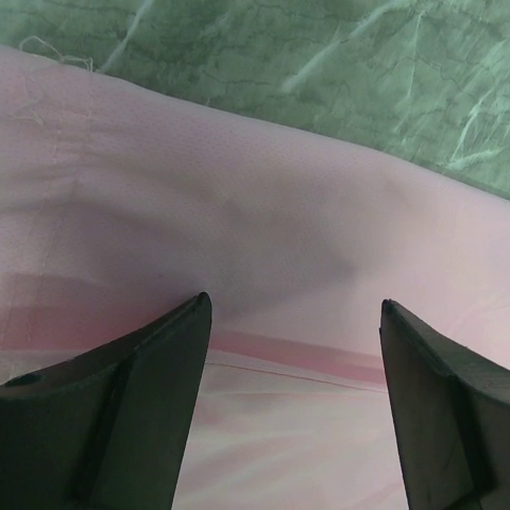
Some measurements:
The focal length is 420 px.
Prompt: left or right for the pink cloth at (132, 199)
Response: I'd say left.

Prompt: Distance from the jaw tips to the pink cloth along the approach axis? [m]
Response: Roughly 0.012m ahead of the tips.

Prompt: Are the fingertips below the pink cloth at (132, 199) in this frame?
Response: Yes.

